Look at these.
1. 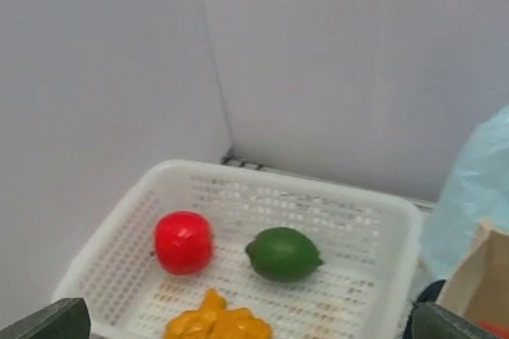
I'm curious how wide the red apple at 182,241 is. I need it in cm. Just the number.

7.2

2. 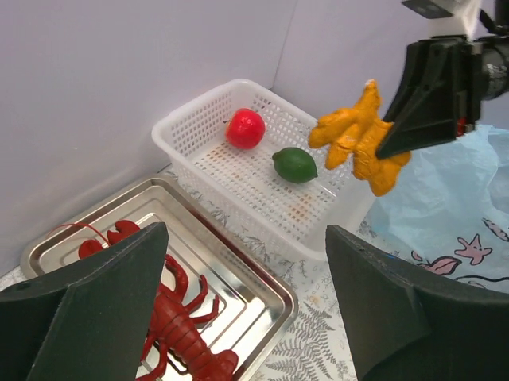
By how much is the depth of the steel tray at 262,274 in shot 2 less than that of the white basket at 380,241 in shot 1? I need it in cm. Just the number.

15.2

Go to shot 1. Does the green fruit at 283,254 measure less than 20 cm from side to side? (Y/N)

Y

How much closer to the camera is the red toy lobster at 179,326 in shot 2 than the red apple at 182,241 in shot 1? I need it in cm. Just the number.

27.5

